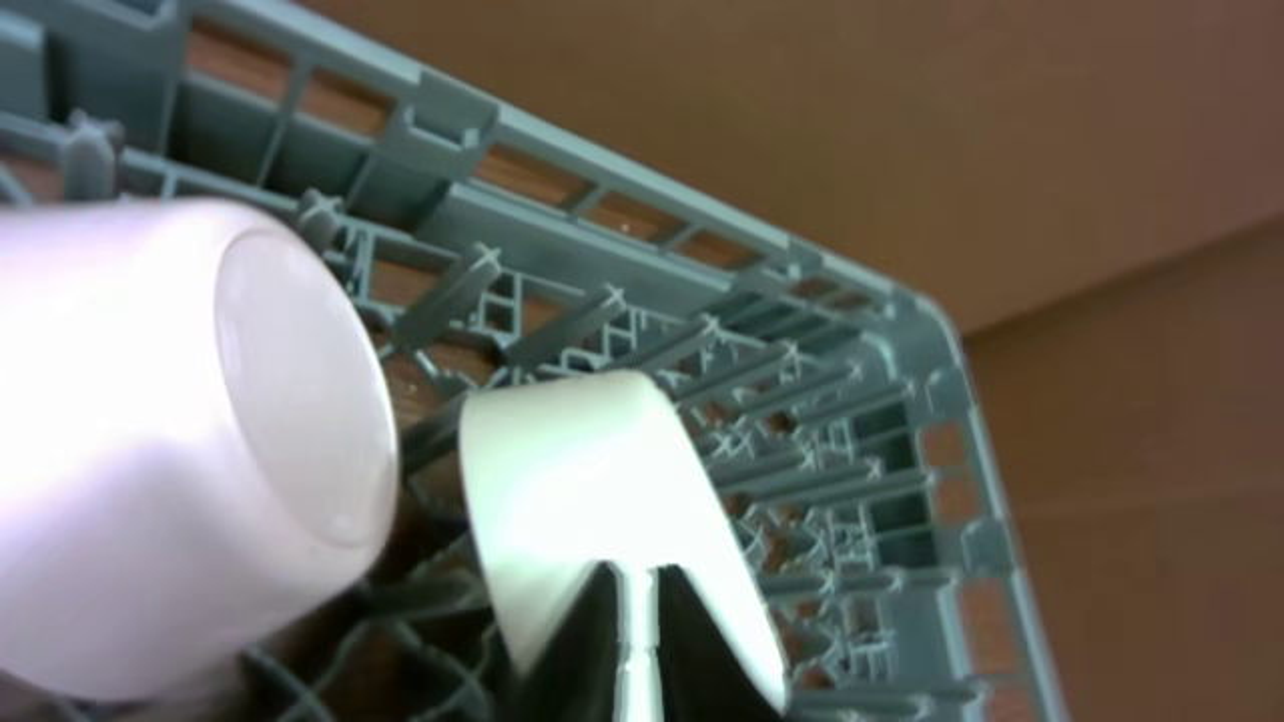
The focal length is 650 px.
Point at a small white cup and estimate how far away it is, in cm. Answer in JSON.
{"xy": [197, 434], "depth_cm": 11.5}
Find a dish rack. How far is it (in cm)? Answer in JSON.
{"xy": [536, 263], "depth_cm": 30.9}
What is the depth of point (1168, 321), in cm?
53.7
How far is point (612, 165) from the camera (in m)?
0.260
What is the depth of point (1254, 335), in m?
0.495
